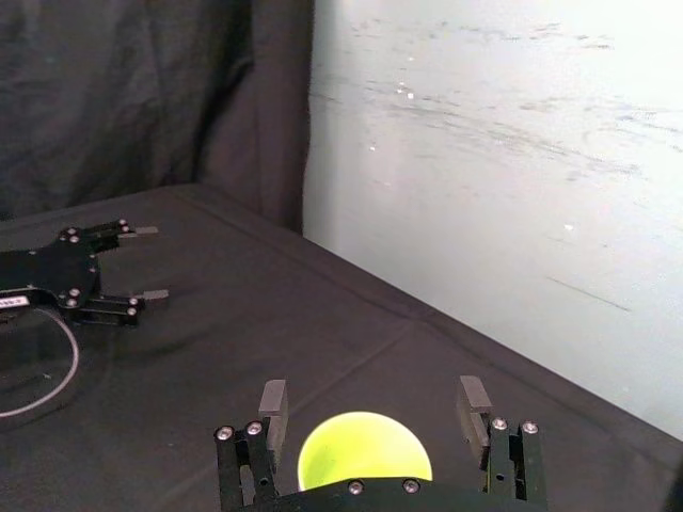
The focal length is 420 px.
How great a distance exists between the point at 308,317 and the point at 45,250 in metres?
0.252

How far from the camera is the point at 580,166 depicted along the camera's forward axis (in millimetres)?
566

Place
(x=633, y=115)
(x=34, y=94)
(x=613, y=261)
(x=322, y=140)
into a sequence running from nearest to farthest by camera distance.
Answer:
(x=633, y=115) < (x=613, y=261) < (x=34, y=94) < (x=322, y=140)

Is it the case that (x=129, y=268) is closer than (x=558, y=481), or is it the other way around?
(x=558, y=481)

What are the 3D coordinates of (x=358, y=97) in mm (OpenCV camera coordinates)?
(24, -327, 828)

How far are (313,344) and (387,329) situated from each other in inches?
3.28

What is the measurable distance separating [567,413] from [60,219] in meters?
0.747

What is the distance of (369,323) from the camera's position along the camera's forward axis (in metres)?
0.462

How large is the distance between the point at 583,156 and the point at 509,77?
154 mm

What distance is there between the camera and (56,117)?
25.32 inches

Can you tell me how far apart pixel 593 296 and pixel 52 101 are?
857 millimetres

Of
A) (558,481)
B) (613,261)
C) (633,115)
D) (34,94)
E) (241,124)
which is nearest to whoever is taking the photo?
(558,481)

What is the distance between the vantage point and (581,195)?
1.889 ft

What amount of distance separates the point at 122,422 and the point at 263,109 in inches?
25.17

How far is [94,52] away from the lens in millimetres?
633

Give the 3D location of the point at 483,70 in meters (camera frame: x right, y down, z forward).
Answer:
(0.207, -0.287, 0.624)

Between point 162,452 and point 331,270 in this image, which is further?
point 331,270

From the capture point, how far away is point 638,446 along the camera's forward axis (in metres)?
0.335

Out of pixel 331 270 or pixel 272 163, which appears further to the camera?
pixel 272 163

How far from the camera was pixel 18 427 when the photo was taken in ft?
1.088

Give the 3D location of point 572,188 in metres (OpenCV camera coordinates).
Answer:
(0.316, -0.104, 0.581)

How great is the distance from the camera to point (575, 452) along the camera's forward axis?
1.077ft

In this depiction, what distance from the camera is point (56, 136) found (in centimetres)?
65.3
